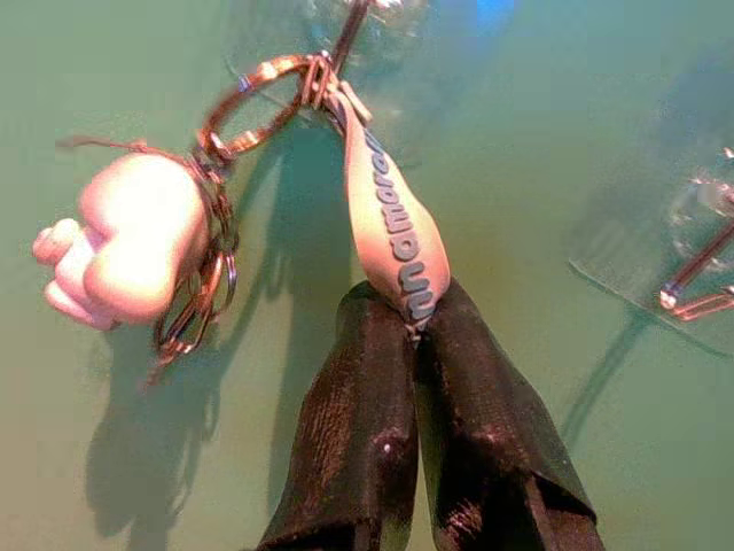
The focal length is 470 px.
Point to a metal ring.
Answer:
[257,103]

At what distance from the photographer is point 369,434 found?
0.06 metres

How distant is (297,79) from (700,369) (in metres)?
0.12

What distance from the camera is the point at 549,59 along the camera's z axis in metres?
0.10

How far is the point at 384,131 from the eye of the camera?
10.2 centimetres

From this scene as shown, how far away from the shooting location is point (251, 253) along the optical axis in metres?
0.11

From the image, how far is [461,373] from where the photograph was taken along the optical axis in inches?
2.65

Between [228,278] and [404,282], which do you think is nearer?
[404,282]

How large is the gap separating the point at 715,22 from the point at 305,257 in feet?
0.32

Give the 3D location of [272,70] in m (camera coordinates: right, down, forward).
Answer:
(-0.017, -0.038, 0.088)

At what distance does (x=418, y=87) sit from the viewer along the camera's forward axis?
0.326ft

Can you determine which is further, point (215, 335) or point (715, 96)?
point (215, 335)

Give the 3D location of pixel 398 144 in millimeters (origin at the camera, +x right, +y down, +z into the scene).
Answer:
(7, -28, 103)

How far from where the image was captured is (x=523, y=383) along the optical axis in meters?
0.07

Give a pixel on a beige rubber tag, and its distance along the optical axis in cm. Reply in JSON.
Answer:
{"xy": [390, 230], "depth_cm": 7.6}

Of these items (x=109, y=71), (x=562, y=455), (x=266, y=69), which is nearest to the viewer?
(x=562, y=455)

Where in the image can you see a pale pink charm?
[126, 234]

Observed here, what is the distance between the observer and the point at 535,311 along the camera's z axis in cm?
11.4

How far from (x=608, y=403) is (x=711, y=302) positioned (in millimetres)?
34

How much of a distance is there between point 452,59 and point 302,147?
37mm
